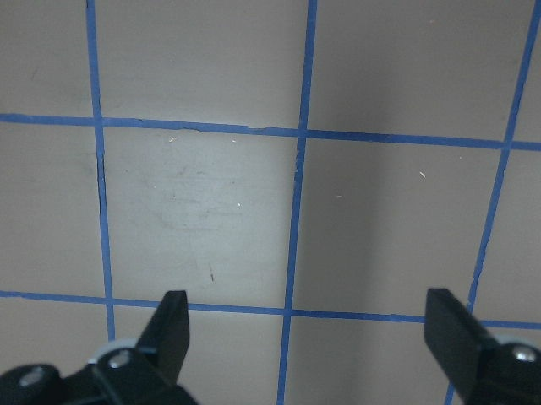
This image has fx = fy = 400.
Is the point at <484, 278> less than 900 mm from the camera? Yes.
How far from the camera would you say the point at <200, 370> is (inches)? Approx. 22.1 in.
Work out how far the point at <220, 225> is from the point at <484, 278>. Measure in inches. Approx. 13.7 in.
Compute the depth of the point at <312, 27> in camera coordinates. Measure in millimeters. Approx. 433 mm.
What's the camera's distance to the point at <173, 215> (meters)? Approx. 0.497 m.
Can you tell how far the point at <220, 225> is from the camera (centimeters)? Approx. 50.0 cm.
